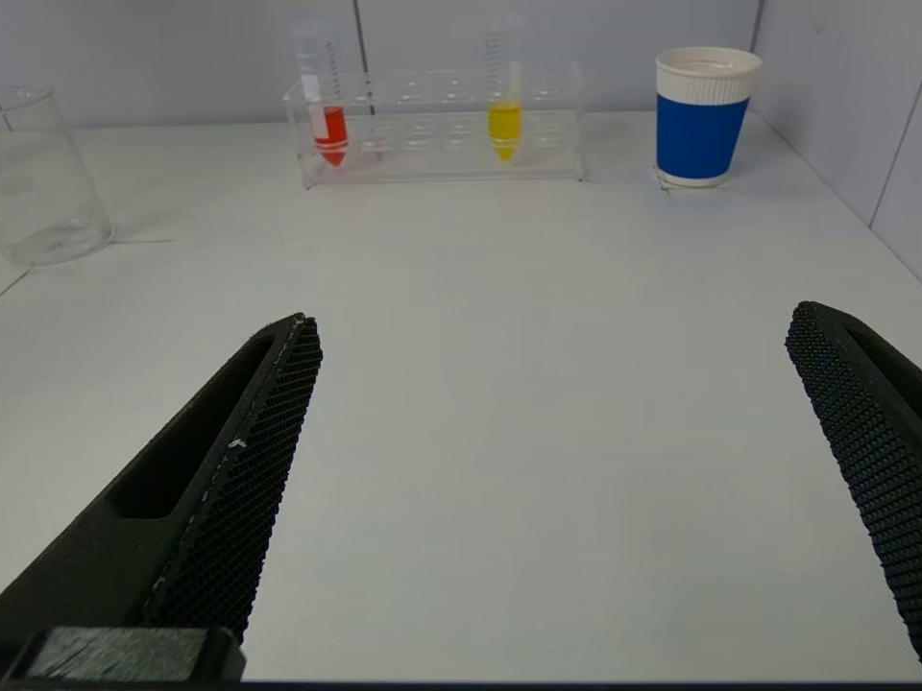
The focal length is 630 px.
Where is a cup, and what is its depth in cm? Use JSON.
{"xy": [704, 75], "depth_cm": 44.0}
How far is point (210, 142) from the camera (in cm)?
62.3
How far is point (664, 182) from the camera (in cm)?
50.6
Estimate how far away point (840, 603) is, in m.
0.22
